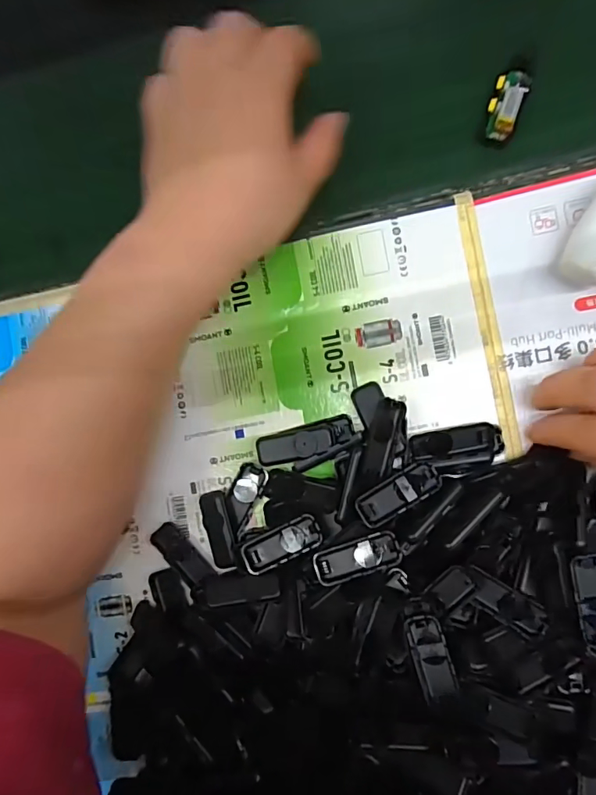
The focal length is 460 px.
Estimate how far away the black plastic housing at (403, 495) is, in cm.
25.1
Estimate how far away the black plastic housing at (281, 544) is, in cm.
26.7
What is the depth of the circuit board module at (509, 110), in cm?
27.1
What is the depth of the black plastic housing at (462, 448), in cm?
25.8
